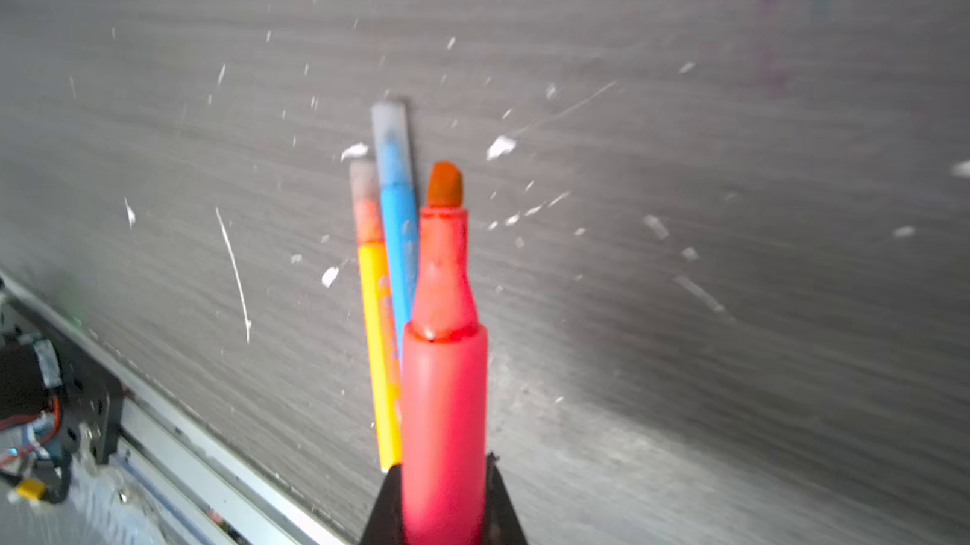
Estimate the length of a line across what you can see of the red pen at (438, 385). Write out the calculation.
True size ≈ 1.4 cm
Edges: (402, 385), (486, 387)
Size in pixels = sqrt((486 - 402)^2 + (387 - 385)^2) = 84 px
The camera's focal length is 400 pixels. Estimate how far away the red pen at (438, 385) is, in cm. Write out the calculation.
Distance from the camera = focal length * true size / size in pixels = 400 * 1.4 / 84 = 6.7 cm
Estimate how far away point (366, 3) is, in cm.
19.4
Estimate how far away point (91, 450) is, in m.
0.302
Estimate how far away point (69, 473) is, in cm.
32.7
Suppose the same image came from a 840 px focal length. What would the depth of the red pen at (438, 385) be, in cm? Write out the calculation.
Distance from the camera = focal length * true size / size in pixels = 840 * 1.4 / 84 = 14.0 cm
